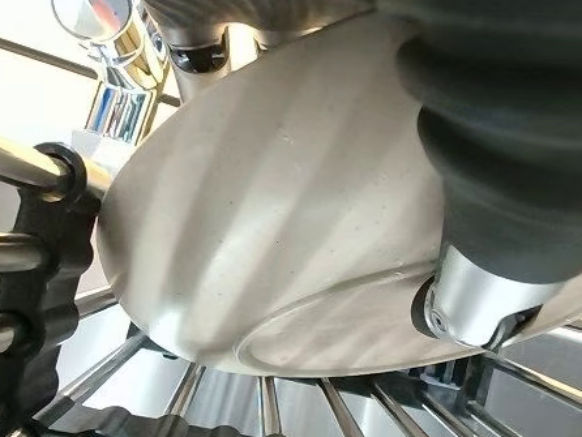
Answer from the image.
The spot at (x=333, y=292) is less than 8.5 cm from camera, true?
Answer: nope
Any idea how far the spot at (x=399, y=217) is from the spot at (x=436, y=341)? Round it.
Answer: Roughly 5 cm.
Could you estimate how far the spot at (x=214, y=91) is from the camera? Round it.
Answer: It's about 8 cm away.
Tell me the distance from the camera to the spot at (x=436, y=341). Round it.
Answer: Somewhere near 13 cm.
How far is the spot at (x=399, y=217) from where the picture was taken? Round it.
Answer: It's roughly 10 cm from the lens.
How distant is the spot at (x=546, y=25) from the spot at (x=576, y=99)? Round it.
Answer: 1 cm
